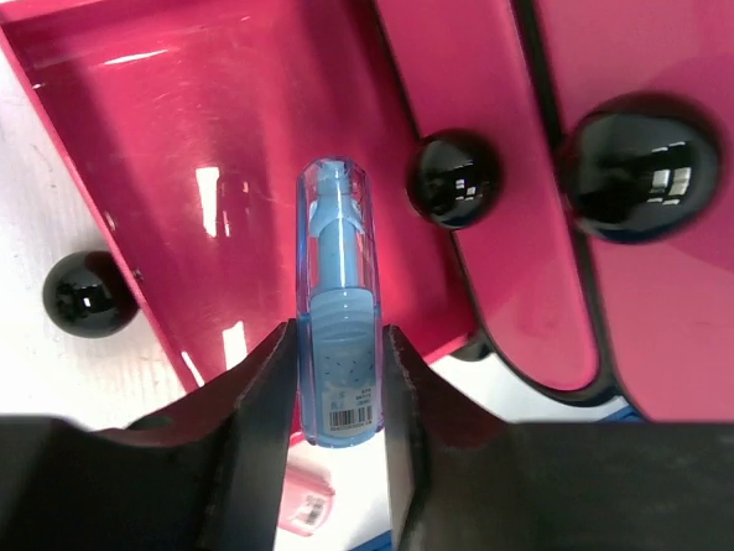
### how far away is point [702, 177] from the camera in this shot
0.090 metres

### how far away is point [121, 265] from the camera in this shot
0.147 metres

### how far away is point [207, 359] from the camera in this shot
0.209 metres

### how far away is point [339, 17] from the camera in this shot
0.200 metres

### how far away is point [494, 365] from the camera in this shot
0.299 metres

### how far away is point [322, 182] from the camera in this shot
0.136 metres

